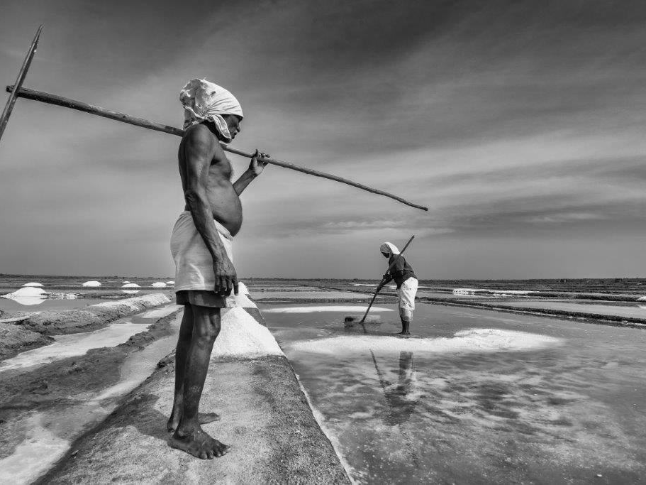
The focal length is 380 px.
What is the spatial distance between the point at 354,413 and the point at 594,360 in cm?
313

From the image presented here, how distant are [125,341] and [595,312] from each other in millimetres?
10315

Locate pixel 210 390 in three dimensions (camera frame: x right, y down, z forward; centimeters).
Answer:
(-67, 88, 224)

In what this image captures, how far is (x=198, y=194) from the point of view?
1.59m

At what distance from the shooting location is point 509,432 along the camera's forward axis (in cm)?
206

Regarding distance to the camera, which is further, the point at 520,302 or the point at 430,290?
the point at 430,290

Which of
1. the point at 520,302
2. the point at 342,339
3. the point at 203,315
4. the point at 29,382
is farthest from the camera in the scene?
the point at 520,302

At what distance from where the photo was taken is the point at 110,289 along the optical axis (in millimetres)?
22189

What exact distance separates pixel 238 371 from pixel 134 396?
69cm

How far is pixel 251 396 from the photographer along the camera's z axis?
213 centimetres

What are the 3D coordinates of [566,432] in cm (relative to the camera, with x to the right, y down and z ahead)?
(133, 104, 206)

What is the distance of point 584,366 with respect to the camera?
12.0 feet

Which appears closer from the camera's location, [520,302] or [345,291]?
[520,302]

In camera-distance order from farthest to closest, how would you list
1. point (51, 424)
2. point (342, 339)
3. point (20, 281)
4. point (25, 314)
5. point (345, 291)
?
point (20, 281) > point (345, 291) > point (25, 314) > point (342, 339) > point (51, 424)

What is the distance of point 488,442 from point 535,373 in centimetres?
180

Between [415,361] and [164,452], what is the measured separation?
2886 mm

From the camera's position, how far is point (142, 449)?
1488mm

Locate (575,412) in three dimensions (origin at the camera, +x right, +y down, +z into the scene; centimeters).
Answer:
(158, 107, 237)

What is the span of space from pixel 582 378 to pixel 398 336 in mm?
2458

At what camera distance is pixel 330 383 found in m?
3.01

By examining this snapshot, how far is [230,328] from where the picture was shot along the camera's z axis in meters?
3.55

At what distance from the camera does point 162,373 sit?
8.61 ft

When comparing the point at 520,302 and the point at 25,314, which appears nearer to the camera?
the point at 25,314
